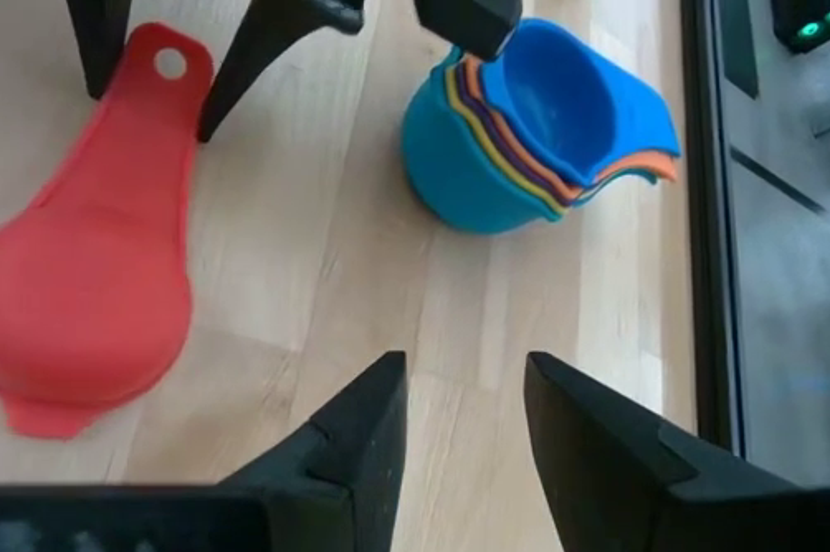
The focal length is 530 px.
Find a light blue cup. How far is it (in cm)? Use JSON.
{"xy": [473, 197], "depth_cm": 22.1}
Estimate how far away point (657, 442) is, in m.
0.069
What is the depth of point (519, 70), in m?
0.225
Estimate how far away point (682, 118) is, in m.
0.384
